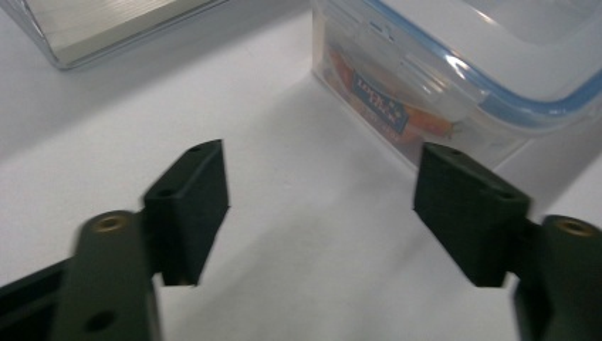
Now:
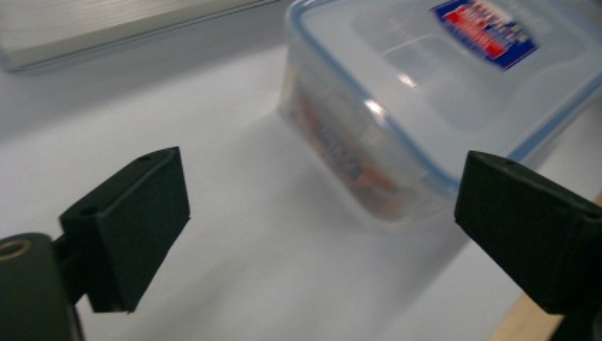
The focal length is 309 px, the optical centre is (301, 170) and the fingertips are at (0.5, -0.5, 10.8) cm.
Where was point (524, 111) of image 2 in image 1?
out of view
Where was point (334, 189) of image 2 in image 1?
[379, 148]
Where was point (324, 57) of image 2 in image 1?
out of view
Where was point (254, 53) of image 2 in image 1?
[282, 22]
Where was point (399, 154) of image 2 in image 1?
[449, 79]
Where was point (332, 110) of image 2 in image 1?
[366, 51]
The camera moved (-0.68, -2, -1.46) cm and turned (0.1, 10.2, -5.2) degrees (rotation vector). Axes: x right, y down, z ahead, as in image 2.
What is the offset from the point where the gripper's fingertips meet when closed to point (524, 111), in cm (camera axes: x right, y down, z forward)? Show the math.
In image 1: out of view, so can't triangulate
Depth by eye ~ 14.4 cm
Right of the camera = (x - centre x) * depth / focal length = (524 - 301) * 14.4 / 309 = 10.4 cm
Down from the camera = (y - centre y) * depth / focal length = (111 - 170) * 14.4 / 309 = -2.7 cm
From the fingertips = (right, down, depth) - fingertips = (10.4, -2.7, 14.4) - (0.5, -0.5, 10.8) = (9.9, -2.2, 3.6) cm
Between the fingers? no
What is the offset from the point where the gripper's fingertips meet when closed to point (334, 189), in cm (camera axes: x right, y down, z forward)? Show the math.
In image 1: (379, 148)
Lens distortion: small
With the camera's turn undone = (379, 148) rotated by (-0.1, -10.2, 5.2) degrees = (324, 154)
Disparity in y = 154 - 189 = -35 px
Pixels from centre = 154 - 170 = -16 px
Depth = (focal length * move down - pixels from centre * move ahead) / disparity = (309 * (-2) - (-16) * (-1.46)) / (-35) = (-618 - 23.36) / (-35) = -641.36 / (-35) = 18.3 cm
Right of the camera = (x - centre x) * depth / focal length = (334 - 301) * 18.3 / 309 = 2.0 cm
Down from the camera = (y - centre y) * depth / focal length = (189 - 170) * 18.3 / 309 = 1.1 cm
From the fingertips = (right, down, depth) - fingertips = (2.0, 1.1, 18.3) - (0.5, -0.5, 10.8) = (1.5, 1.6, 7.5) cm
Between the fingers? no
